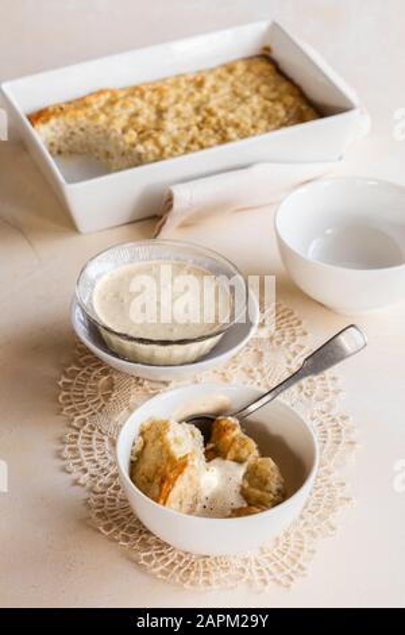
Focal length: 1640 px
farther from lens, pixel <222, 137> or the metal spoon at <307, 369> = pixel <222, 137>
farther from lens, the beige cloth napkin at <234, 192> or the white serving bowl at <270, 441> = beige cloth napkin
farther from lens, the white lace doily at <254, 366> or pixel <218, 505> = white lace doily at <254, 366>
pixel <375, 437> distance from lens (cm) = 115
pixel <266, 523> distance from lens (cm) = 101
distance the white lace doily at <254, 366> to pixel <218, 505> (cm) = 19
